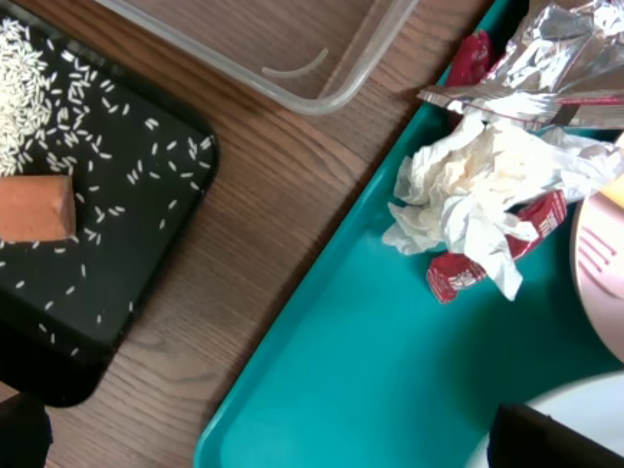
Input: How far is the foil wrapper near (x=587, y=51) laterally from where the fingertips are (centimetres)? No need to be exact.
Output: Right by 15cm
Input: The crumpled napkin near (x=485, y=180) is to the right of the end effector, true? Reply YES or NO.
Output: YES
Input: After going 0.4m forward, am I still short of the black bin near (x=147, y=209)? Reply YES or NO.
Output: NO
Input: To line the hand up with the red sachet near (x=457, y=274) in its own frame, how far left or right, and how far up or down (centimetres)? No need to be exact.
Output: Right by 10cm, down by 5cm
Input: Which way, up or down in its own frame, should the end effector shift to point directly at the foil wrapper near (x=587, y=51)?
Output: Up
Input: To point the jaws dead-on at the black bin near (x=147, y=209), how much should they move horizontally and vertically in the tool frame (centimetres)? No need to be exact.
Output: Left by 7cm, down by 3cm
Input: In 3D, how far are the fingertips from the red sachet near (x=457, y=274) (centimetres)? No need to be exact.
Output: 20cm
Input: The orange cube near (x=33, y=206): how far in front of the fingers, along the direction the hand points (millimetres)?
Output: 173mm
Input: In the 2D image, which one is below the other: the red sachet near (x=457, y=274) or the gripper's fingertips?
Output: The gripper's fingertips
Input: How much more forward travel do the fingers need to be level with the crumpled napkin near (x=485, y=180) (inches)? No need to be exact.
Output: 5in
